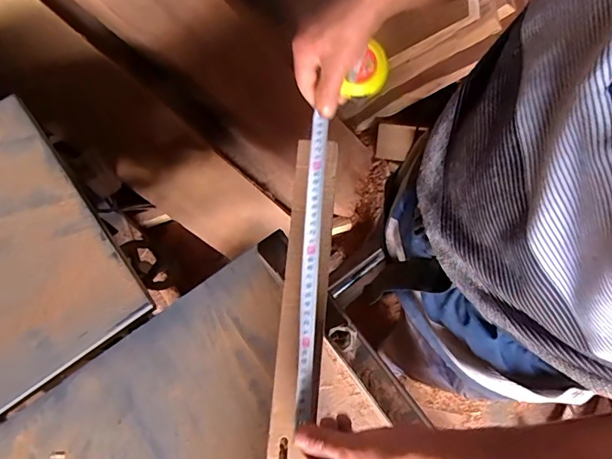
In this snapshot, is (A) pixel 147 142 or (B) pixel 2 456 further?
(A) pixel 147 142

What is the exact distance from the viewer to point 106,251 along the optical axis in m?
0.596

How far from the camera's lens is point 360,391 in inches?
21.45

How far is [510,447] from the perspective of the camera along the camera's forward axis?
0.365 meters

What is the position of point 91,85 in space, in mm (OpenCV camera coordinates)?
(-456, -306, 931)

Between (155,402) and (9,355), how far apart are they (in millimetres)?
196

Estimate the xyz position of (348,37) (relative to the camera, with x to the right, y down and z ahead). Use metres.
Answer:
(0.045, -0.200, 0.457)

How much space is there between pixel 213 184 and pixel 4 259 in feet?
1.905

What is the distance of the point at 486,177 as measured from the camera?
30.4 centimetres

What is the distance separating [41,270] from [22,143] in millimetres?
197

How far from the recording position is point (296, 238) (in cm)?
52.6

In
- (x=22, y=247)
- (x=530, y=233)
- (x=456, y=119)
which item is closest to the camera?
(x=530, y=233)

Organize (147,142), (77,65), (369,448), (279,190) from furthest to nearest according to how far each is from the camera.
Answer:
(279,190)
(147,142)
(77,65)
(369,448)

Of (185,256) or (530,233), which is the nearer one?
(530,233)

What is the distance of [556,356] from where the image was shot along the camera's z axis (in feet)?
1.029

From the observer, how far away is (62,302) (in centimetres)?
57.4

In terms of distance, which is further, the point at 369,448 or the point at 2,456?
the point at 2,456

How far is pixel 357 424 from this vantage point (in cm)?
53.9

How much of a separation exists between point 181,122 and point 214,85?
0.399 feet

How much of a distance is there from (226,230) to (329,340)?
719mm

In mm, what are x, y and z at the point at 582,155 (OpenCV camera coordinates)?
(146, -39, 231)

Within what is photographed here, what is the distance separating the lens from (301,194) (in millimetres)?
542

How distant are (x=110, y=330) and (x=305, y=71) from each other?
40.8cm
